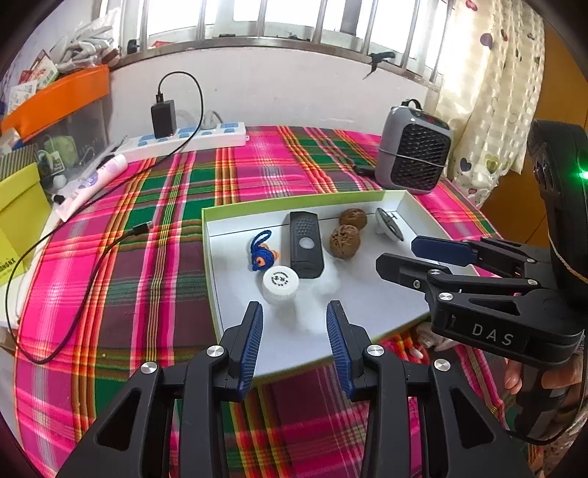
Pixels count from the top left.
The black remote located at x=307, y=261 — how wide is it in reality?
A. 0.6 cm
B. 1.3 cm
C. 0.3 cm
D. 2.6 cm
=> D.
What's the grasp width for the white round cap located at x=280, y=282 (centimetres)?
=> 2.7 cm
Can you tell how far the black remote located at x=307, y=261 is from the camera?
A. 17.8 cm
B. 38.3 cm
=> A.
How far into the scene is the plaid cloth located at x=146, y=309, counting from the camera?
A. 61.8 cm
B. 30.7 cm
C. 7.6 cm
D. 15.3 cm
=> D.
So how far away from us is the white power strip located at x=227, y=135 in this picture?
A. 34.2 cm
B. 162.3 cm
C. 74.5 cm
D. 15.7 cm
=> A.
